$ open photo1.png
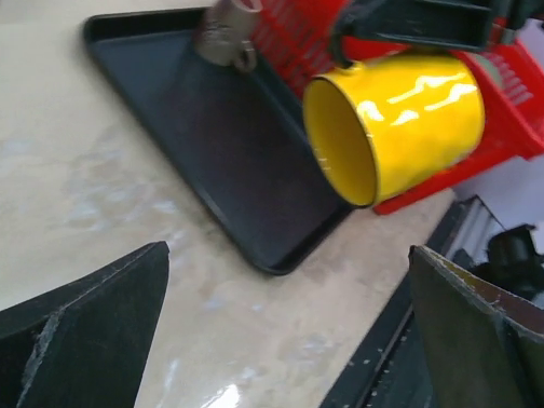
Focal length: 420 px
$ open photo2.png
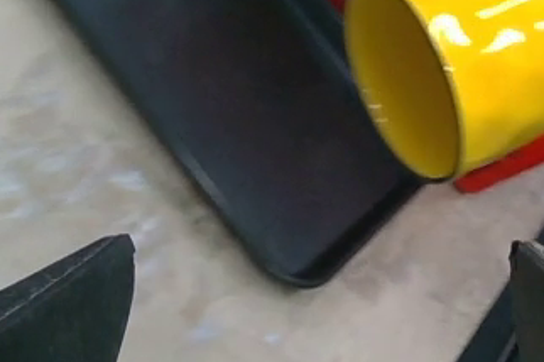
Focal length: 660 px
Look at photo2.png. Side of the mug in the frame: right.
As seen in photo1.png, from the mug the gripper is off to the left.
